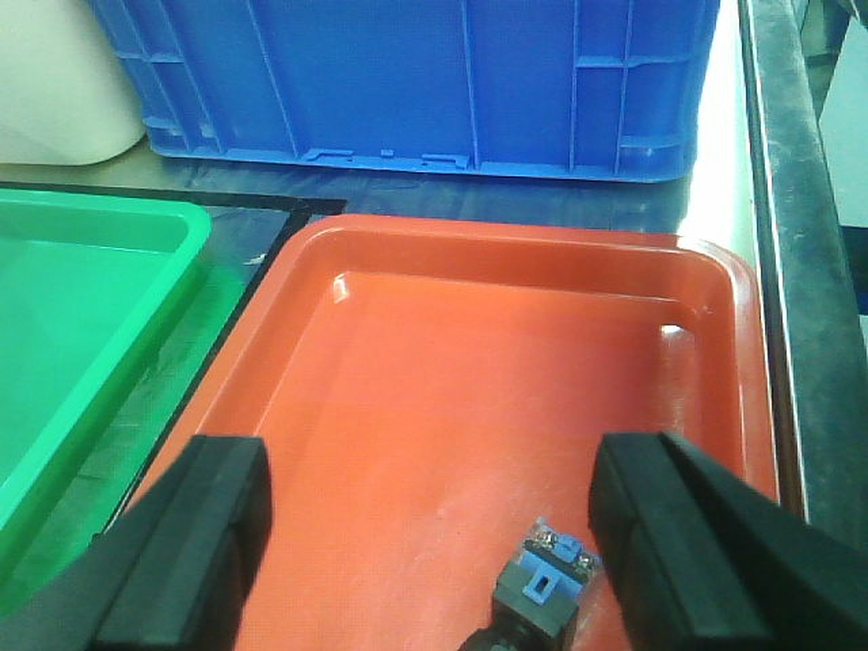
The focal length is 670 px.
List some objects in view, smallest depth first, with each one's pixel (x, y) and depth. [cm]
- black and blue connector: [537, 593]; 23.8 cm
- orange tray: [419, 393]; 34.4 cm
- blue plastic crate: [551, 88]; 40.4 cm
- green tray: [90, 286]; 43.8 cm
- white plastic container: [65, 96]; 49.5 cm

